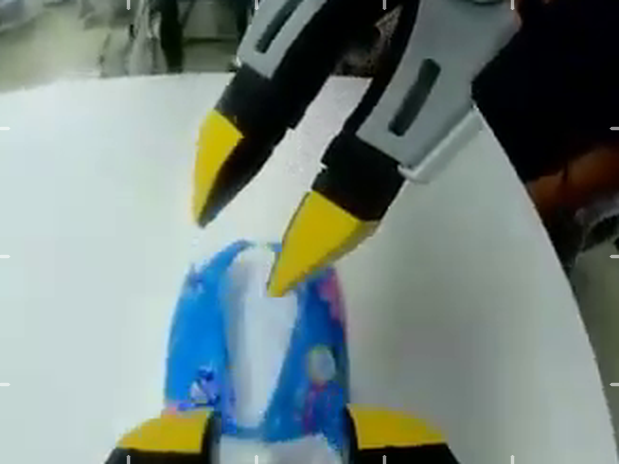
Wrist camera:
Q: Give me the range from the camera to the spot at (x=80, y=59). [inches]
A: 90.0
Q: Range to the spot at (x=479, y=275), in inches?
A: 11.7
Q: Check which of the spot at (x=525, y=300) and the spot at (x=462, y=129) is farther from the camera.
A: spot at (x=525, y=300)
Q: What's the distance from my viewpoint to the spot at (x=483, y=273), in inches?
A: 11.8
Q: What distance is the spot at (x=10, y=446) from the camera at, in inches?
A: 6.8
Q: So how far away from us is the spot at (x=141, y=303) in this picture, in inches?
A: 10.3
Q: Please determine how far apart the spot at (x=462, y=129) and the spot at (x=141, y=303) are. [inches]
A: 9.3
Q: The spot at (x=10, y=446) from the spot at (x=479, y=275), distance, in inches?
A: 14.2
